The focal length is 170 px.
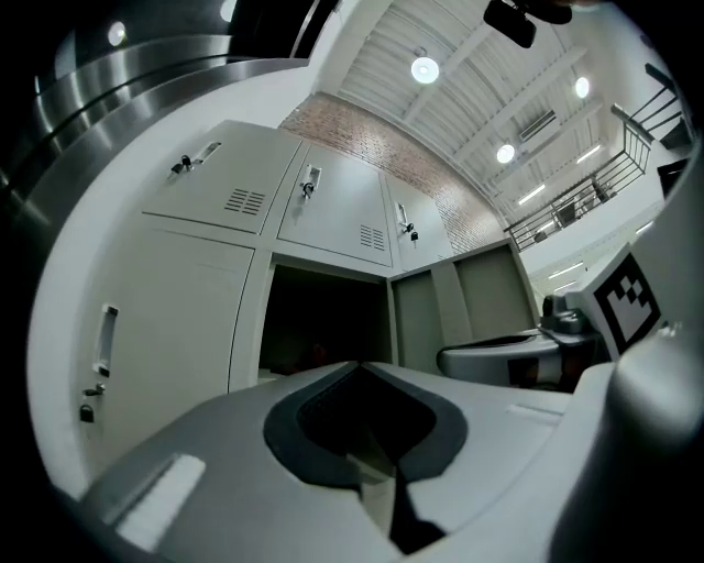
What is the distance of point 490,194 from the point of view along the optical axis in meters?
3.281

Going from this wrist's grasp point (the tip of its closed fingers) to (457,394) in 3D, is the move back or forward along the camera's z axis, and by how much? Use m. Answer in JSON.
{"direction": "back", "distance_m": 0.056}

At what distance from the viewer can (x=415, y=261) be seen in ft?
1.451

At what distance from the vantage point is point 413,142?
2518 mm

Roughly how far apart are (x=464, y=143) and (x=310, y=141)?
12.196ft

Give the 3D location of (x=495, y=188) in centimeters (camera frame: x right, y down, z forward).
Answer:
(353.9, -227.7, 309.3)

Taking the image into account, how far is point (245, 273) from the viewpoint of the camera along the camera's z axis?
236mm

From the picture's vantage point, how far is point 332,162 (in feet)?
1.468

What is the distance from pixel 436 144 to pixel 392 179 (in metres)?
3.315

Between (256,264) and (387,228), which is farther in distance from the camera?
(387,228)

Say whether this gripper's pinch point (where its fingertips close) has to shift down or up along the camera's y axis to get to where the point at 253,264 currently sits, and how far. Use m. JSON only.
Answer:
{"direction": "up", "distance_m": 0.078}

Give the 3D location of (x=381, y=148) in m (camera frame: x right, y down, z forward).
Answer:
(0.323, -1.549, 1.660)

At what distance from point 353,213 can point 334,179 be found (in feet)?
0.412

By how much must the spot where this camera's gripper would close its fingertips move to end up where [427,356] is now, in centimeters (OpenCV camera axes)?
(12.5, 8.7, 16.0)

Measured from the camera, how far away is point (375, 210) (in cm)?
44.6

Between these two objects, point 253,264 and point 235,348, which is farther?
point 253,264

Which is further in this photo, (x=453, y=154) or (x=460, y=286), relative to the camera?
(x=453, y=154)

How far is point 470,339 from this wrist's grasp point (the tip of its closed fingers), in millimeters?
215

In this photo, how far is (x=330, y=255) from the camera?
12.73 inches

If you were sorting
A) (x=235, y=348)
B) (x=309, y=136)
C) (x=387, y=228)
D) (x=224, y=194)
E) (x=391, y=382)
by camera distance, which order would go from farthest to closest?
(x=309, y=136), (x=387, y=228), (x=224, y=194), (x=235, y=348), (x=391, y=382)

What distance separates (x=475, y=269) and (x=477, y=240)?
88.71 inches

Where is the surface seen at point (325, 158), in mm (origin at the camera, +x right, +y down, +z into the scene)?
(-88, -369, 438)

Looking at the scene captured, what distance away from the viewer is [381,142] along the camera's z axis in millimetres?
1759

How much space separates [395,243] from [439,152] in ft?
12.163

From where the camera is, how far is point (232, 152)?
29.9 cm

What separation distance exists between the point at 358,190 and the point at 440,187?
2.210 m

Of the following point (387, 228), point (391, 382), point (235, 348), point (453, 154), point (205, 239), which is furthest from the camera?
point (453, 154)
